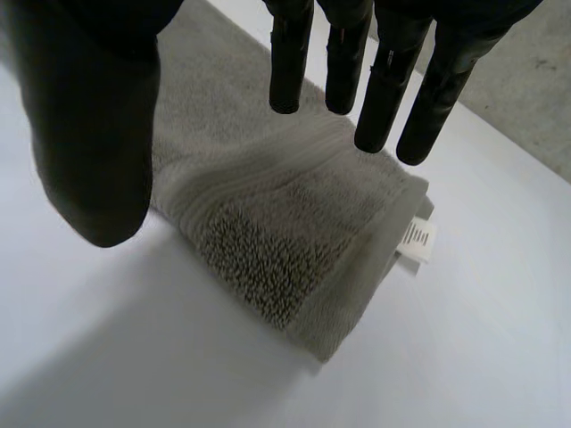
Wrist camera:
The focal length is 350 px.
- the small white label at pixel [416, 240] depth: 236 millimetres
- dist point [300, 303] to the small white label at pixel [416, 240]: 112 millimetres
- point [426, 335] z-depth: 197 millimetres
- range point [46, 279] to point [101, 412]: 52 millimetres
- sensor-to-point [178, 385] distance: 126 millimetres
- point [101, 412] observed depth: 112 millimetres
